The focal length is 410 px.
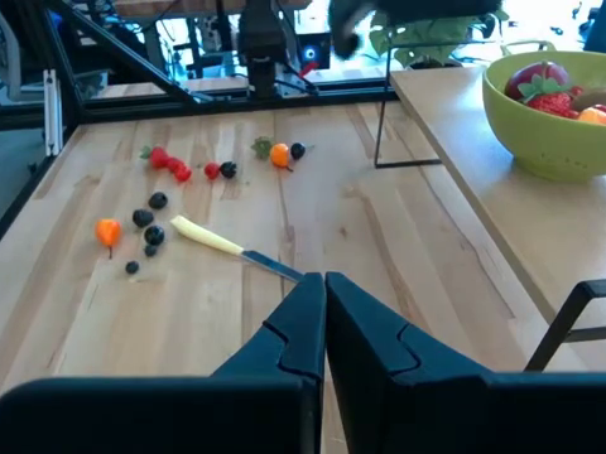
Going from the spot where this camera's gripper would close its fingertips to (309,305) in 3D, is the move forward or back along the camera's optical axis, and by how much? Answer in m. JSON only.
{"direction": "back", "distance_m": 0.025}

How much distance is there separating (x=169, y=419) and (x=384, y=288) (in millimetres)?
429

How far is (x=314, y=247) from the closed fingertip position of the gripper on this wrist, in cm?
38.7

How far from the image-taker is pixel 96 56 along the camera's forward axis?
0.73m

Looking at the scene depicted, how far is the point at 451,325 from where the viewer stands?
1.341ft

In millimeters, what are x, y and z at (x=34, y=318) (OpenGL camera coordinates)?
(-283, -96, -421)

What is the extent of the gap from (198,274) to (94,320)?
118mm

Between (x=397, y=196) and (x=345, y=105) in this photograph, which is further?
(x=345, y=105)

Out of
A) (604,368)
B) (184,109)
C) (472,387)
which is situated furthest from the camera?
(184,109)

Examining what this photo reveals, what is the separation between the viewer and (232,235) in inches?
20.33

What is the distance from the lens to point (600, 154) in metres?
0.28

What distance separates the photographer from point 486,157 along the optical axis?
0.37 m

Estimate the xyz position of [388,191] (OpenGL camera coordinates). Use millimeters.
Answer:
(119, 51, -580)

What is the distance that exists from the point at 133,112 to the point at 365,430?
0.80 meters

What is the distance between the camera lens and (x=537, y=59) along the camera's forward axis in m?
0.36

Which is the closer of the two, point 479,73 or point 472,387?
point 472,387

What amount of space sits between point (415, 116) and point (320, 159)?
0.732 ft

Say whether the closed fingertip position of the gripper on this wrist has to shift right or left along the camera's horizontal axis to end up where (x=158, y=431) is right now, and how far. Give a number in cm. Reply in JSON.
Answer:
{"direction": "left", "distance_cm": 2.0}

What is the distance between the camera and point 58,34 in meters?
0.67

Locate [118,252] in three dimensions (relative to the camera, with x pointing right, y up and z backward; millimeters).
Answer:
(-227, -32, -495)

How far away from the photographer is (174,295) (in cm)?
44.3

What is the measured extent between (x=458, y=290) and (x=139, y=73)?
0.63m

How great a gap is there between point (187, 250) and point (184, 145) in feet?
0.85

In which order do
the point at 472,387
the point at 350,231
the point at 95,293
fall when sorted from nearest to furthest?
the point at 472,387 < the point at 95,293 < the point at 350,231

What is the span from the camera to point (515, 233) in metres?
0.30

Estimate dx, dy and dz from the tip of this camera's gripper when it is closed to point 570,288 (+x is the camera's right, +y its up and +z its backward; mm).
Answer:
(159, -20, -149)

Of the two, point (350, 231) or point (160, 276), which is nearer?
point (160, 276)
